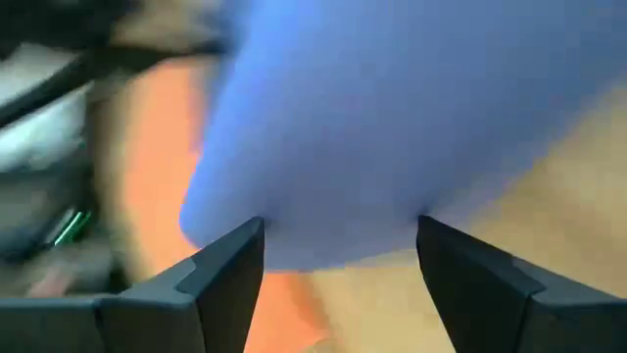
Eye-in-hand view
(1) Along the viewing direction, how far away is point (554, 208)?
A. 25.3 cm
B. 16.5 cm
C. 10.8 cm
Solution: C
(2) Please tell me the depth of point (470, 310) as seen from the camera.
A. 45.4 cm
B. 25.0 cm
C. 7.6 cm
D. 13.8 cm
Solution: C
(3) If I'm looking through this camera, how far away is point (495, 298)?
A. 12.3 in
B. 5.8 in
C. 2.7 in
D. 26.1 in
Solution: C
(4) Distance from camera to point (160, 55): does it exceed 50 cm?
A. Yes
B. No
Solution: B
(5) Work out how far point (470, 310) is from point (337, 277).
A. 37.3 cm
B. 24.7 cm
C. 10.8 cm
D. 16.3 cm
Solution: C
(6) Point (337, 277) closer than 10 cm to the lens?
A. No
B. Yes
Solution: A
